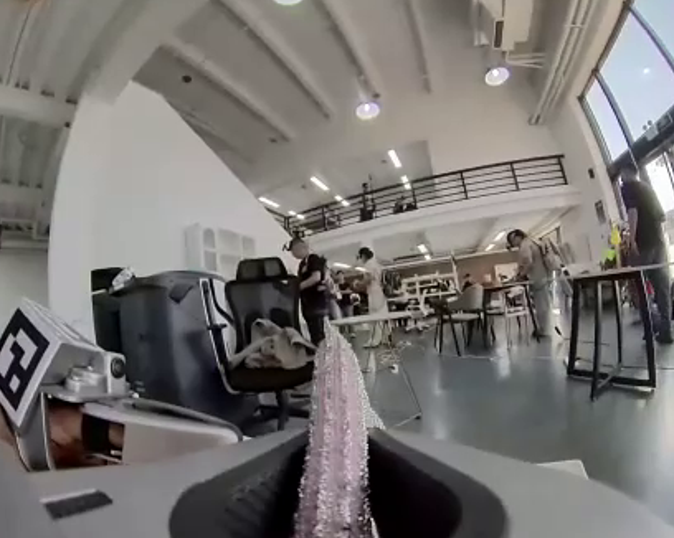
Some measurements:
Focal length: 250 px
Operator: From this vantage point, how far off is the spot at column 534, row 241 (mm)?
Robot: Close to 2550 mm.
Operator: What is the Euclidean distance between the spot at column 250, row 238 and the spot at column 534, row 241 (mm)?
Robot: Just about 3806 mm.
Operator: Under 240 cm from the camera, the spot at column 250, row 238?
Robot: No.
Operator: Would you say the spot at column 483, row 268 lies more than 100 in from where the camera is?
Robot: Yes.
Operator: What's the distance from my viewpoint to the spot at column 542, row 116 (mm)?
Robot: Somewhere near 4377 mm.
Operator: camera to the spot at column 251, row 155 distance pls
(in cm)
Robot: Estimated at 679.7 cm.
